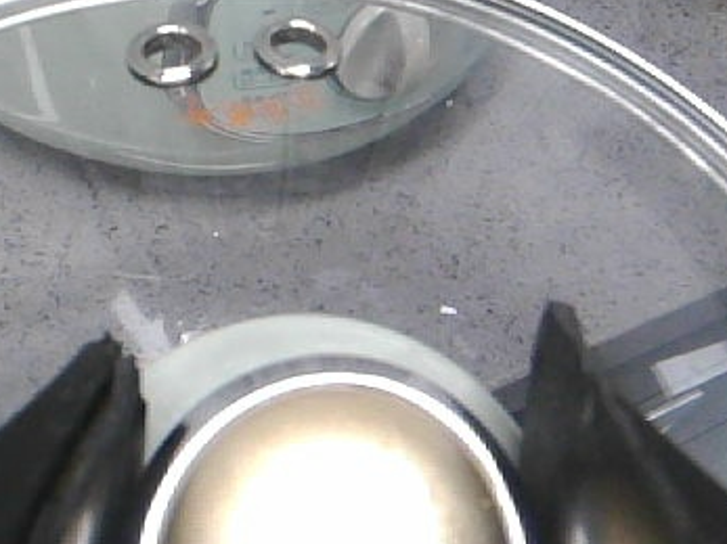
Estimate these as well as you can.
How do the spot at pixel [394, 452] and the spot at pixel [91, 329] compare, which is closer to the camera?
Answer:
The spot at pixel [394, 452]
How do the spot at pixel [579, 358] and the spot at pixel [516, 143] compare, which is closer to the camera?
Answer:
The spot at pixel [579, 358]
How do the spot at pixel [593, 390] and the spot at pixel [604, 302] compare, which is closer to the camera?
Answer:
The spot at pixel [593, 390]
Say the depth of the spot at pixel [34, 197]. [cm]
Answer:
35.3 centimeters
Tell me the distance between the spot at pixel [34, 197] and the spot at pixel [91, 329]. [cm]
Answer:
5.6 centimeters
